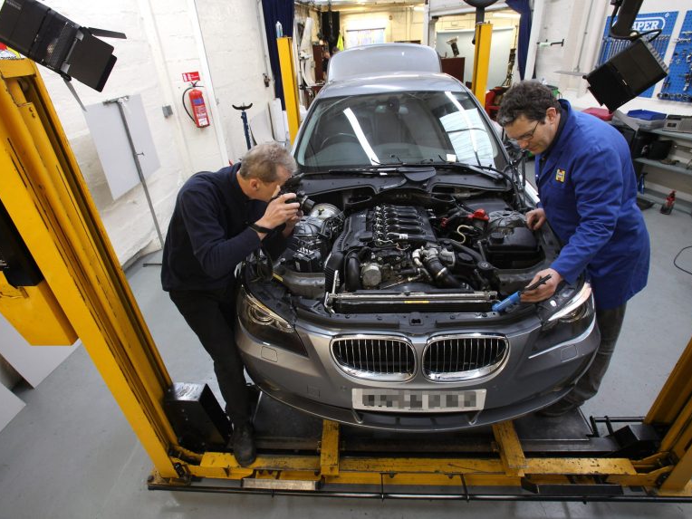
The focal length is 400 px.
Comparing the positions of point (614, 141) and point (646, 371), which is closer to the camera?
point (614, 141)

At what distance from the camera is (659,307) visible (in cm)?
290

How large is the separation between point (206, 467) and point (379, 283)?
114 centimetres

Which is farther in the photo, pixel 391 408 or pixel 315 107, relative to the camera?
pixel 315 107

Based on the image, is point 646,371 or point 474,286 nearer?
point 474,286

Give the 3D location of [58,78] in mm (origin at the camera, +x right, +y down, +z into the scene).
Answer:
(-2132, -1343, 2939)

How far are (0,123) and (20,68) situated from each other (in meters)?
0.16

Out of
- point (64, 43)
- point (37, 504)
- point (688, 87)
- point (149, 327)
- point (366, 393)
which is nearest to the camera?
point (64, 43)

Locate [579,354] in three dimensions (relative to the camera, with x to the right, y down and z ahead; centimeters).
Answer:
(91, 37, 155)

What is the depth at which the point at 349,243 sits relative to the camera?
1974 mm

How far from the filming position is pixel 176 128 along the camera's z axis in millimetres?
4873

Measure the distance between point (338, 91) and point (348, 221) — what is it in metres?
1.45

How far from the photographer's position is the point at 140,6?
4139 mm

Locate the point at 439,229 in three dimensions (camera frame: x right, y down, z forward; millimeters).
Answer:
(517, -164, 2188)

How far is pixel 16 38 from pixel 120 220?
2680mm

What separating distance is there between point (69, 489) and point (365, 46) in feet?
15.0

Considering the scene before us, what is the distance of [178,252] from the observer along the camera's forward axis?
5.23ft

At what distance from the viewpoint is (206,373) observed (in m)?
2.52

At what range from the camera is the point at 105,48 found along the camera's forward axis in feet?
4.04

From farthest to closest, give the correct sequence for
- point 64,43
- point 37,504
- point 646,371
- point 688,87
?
point 688,87, point 646,371, point 37,504, point 64,43

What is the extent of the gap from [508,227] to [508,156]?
949mm

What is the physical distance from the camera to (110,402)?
2.37m

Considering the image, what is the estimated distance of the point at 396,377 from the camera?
151 centimetres
